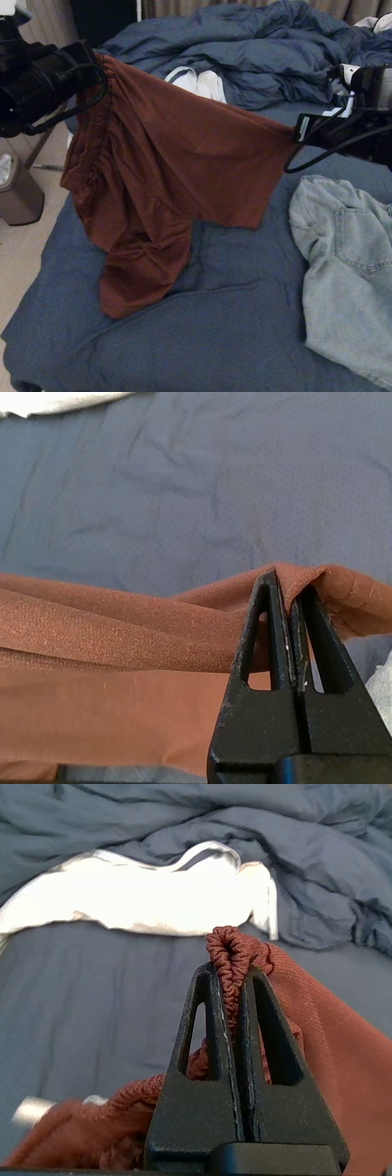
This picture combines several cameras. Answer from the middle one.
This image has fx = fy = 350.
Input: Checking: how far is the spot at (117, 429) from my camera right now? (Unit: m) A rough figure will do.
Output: 0.47
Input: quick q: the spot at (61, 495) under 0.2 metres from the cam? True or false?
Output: false
